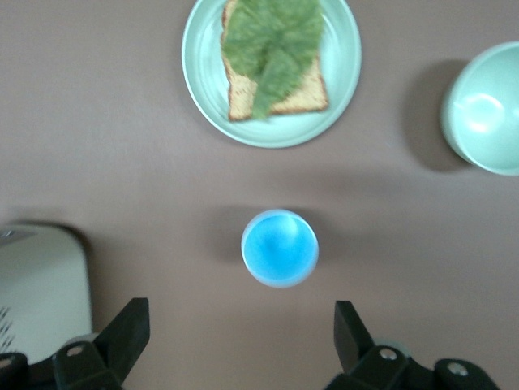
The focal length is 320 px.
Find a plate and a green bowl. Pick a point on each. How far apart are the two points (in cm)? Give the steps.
Plate: at (203, 98), depth ≈ 36.1 cm
Green bowl: at (486, 114), depth ≈ 37.4 cm
Offset in the image plane ≈ 33.7 cm
Depth offset = 37.4 - 36.1 = 1.3 cm
Distance = sqrt(offset in the image plane^2 + depth offset^2) = sqrt(33.7^2 + 1.3^2) = 33.7 cm
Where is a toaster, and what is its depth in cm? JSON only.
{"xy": [40, 284], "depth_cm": 31.0}
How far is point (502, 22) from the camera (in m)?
0.369
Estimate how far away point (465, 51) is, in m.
0.373
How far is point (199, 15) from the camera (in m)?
0.348
